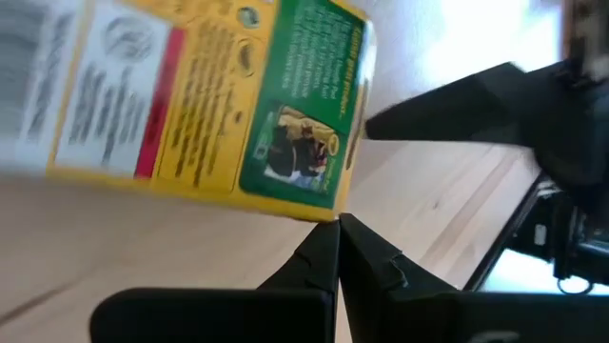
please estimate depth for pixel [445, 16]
20.7 cm
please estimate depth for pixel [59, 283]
9.2 cm
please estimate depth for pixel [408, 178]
20.8 cm
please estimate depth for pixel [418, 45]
19.1 cm
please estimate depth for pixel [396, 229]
20.8 cm
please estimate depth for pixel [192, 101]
7.7 cm
